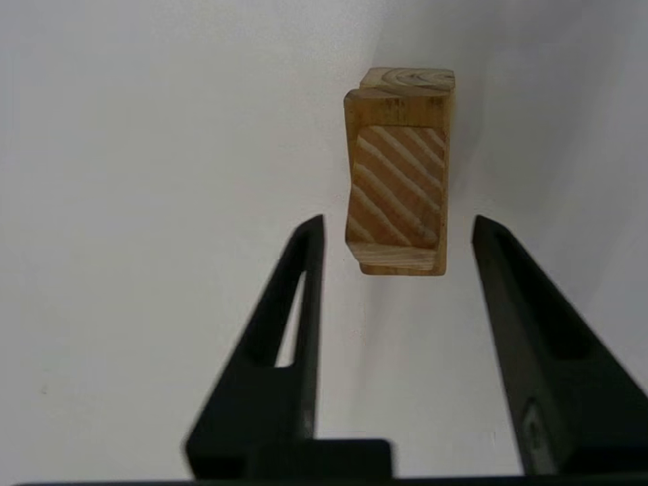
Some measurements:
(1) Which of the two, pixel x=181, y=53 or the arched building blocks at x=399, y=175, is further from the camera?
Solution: I think pixel x=181, y=53.
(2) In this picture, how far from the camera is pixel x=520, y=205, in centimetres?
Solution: Approximately 16.8 cm.
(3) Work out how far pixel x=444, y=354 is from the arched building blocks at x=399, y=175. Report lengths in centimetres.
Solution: Best guess: 12.8 cm.
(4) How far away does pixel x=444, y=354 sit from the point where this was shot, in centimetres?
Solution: About 21.9 cm from the camera.
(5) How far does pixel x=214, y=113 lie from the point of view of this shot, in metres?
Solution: About 0.179 m from the camera.
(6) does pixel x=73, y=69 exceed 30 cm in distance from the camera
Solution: Nope
